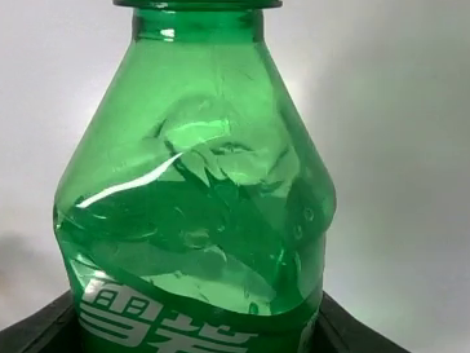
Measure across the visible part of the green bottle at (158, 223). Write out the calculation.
Real span: about 5.2 cm
Endpoints: (54, 223), (329, 223)
Apparent span = 329 - 54 = 275 px
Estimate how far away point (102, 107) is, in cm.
9.4
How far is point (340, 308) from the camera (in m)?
0.113
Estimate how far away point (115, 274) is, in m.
0.091
